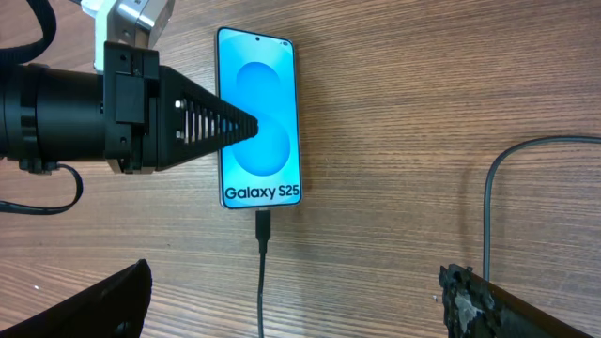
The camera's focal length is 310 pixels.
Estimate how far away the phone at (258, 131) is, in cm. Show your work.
Real span: about 14.3 cm
Endpoints: (255, 33), (261, 205)
Apparent span = sqrt((261 - 255)^2 + (205 - 33)^2) = 172 px
Distance from the camera = focal length * real span / apparent span = 310 * 14.3 / 172 = 25.8 cm
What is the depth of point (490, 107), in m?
0.22
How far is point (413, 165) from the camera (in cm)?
24.2
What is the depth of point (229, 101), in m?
0.24
